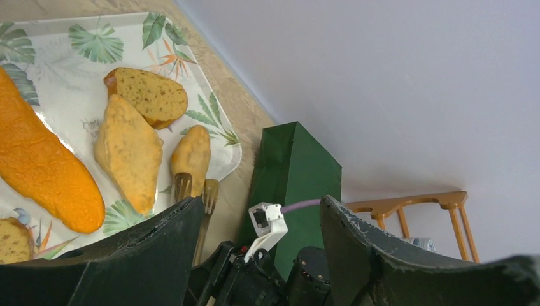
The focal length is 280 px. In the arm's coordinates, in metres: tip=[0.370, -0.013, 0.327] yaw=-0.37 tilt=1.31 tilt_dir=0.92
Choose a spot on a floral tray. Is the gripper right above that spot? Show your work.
Floral tray: pixel (60, 53)
Where the gripper would land: (94, 232)
Gap right in the image ~ -0.087 m
Gap up in the image ~ 0.225 m
Image right, in the arm's axes = (cos(yaw), sin(yaw)) = (cos(-0.37), sin(-0.37)) = (0.932, -0.362)
Image up, in the arm's axes = (-sin(yaw), cos(yaw)) = (0.362, 0.932)
Move = gap right * image right + gap up * image up = -0.087 * (0.932, -0.362) + 0.225 * (0.362, 0.932) = (0.000, 0.241) m
New position = tip + move = (0.370, -0.013) + (0.000, 0.241) = (0.370, 0.228) m
Length of the move = sqrt(0.000**2 + 0.241**2) = 0.241 m
Lined up (within 0.02 m)? 0.241 >= 0.02, so no
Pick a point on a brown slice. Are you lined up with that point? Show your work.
Brown slice: pixel (154, 94)
Where the gripper would land: (94, 232)
Gap right in the image ~ 0.032 m
Gap up in the image ~ 0.207 m
Image right, in the arm's axes = (cos(yaw), sin(yaw)) = (cos(-0.37), sin(-0.37)) = (0.932, -0.362)
Image up, in the arm's axes = (-sin(yaw), cos(yaw)) = (0.362, 0.932)
Move = gap right * image right + gap up * image up = 0.032 * (0.932, -0.362) + 0.207 * (0.362, 0.932) = (0.105, 0.181) m
New position = tip + move = (0.370, -0.013) + (0.105, 0.181) = (0.475, 0.168) m
Length of the move = sqrt(0.105**2 + 0.181**2) = 0.209 m
Lined up (within 0.02 m)? 0.209 >= 0.02, so no
